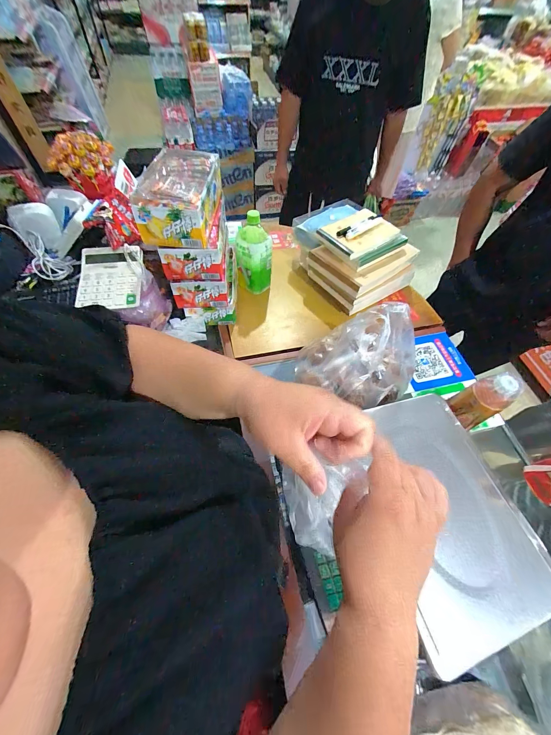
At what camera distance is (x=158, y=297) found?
0.638 meters

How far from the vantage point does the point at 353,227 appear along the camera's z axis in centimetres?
72.1

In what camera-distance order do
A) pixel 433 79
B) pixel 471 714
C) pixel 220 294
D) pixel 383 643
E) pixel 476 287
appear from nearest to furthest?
pixel 383 643 < pixel 471 714 < pixel 220 294 < pixel 476 287 < pixel 433 79

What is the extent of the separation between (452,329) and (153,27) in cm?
229.5

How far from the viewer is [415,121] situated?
1.601 meters

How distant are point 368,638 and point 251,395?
21.0 cm

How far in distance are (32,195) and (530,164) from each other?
4.415 ft

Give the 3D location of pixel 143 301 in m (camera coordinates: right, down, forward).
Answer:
(-0.282, -0.140, 0.587)

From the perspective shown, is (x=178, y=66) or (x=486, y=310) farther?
(x=178, y=66)

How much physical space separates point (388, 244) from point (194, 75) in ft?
5.856

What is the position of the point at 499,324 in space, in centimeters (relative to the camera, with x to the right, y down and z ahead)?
(85.2, -16.3, 105.0)

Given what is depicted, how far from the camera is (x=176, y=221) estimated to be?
0.507 meters

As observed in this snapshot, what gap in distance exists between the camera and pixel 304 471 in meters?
0.239

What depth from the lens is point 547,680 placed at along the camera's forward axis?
389mm

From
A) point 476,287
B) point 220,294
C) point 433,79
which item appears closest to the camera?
point 220,294

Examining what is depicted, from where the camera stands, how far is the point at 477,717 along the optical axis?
0.355m

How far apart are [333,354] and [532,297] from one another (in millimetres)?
850

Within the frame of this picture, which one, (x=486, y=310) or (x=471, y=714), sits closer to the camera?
(x=471, y=714)

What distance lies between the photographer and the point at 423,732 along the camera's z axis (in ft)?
1.147

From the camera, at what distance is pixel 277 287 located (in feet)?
2.753

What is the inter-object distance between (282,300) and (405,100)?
1.141 m

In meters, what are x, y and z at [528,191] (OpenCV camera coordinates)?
(0.761, -0.530, 0.829)

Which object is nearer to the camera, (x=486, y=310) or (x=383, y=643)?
(x=383, y=643)
